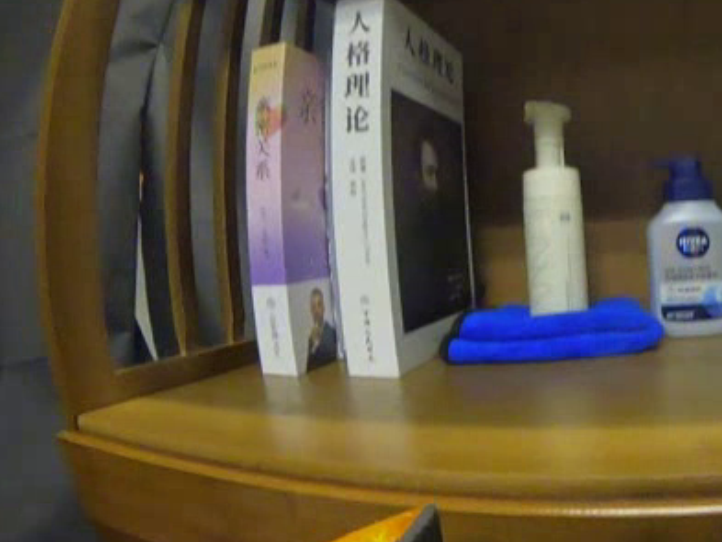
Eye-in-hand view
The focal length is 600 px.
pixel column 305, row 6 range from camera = 50 cm
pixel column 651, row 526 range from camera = 15 cm
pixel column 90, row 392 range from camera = 31 cm
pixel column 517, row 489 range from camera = 18 cm
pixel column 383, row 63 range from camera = 36 cm
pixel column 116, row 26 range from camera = 84 cm
